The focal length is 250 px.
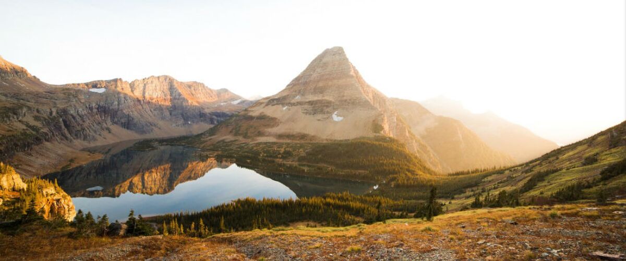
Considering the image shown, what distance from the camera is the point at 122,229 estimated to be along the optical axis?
120 ft

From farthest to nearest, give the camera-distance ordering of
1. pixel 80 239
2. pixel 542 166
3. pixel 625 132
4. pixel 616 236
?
pixel 542 166
pixel 625 132
pixel 80 239
pixel 616 236

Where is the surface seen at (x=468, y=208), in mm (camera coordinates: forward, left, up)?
(51250, -31622, -15785)

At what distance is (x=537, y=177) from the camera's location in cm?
5250

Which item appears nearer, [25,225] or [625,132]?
[25,225]

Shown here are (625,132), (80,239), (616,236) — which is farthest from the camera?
(625,132)

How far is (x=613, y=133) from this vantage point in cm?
5238

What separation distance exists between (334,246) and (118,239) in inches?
1101

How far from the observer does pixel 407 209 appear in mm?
71688

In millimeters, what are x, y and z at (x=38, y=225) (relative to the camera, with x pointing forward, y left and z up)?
(32781, 35796, -12340)

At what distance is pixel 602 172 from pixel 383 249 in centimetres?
3848

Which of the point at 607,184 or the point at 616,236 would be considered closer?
the point at 616,236

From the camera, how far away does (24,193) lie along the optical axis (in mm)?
50094

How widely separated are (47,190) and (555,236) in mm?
89386

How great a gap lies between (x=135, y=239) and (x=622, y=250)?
45.7m

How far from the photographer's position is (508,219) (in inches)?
1085

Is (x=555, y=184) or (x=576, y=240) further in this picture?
(x=555, y=184)

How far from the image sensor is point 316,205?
79688 millimetres

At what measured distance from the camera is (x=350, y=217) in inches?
2753

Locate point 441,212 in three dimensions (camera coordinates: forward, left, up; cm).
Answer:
(5081, -2598, -1649)

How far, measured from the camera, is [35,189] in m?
53.6

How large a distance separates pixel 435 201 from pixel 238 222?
48875 mm

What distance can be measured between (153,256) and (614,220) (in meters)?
43.6
